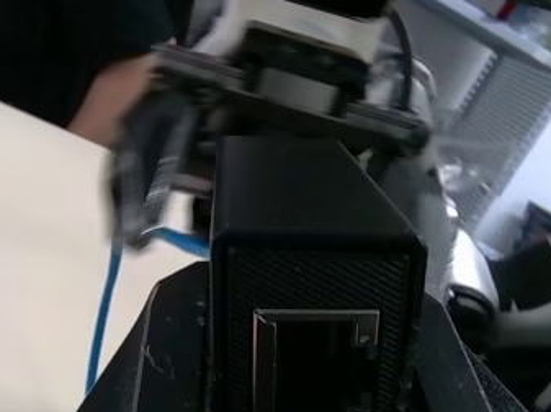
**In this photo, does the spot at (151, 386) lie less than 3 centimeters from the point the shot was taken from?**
No

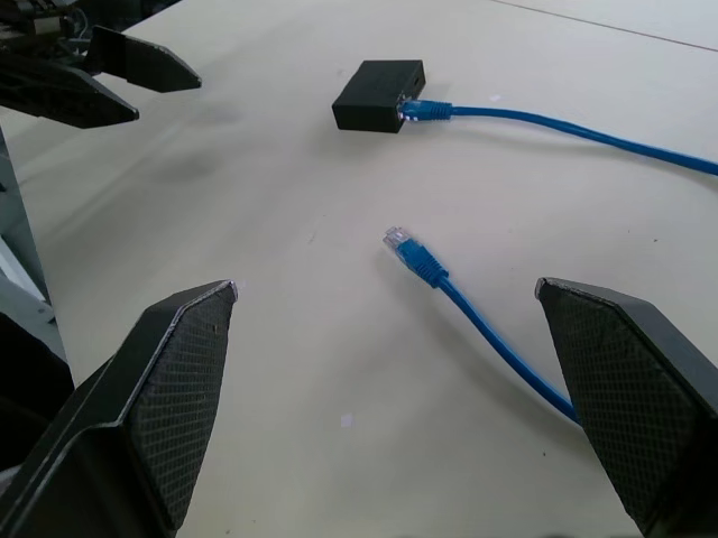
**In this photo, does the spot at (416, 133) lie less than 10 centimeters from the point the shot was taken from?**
No

